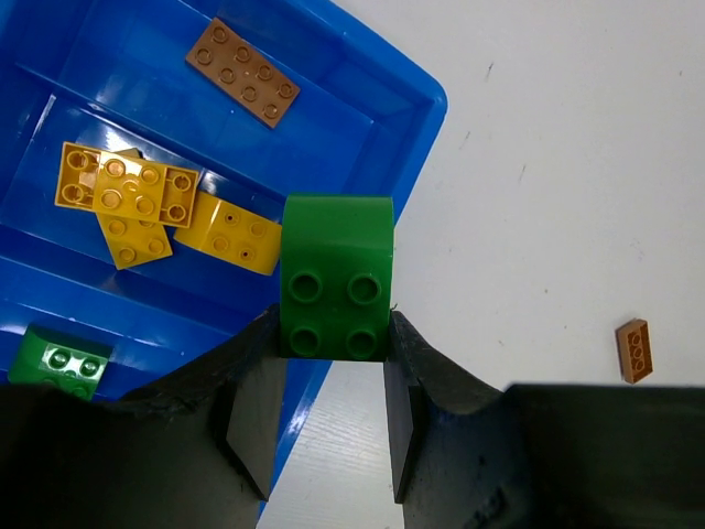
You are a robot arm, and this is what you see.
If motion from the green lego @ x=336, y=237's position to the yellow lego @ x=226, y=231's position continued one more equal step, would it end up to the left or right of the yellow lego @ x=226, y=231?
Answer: left
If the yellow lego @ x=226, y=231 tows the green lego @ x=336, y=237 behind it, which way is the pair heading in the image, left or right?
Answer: left
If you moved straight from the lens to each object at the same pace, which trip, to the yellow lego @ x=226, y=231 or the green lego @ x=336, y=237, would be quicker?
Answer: the green lego
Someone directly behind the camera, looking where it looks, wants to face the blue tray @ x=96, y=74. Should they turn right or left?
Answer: left
